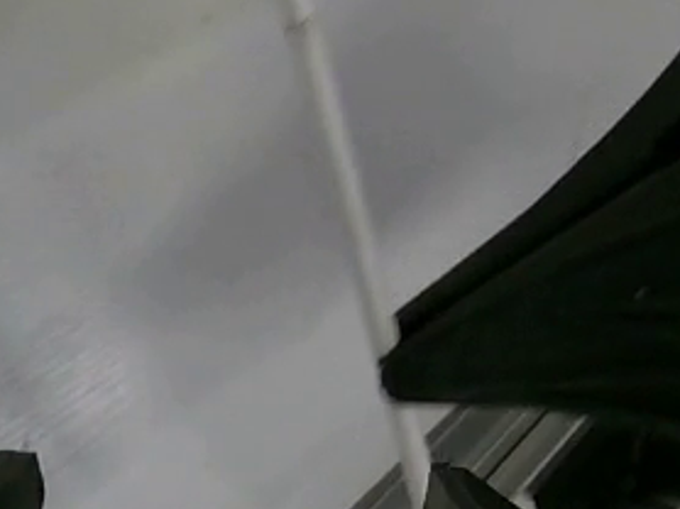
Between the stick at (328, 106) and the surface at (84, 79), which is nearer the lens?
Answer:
The surface at (84, 79).
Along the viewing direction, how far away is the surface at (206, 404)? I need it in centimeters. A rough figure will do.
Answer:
Around 33 cm.
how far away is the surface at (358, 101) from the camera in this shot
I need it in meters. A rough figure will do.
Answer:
Around 0.38 m.
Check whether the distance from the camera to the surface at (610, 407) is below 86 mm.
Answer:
No.
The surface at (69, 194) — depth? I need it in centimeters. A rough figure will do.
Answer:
Around 29 cm.
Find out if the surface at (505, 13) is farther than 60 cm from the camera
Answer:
No.
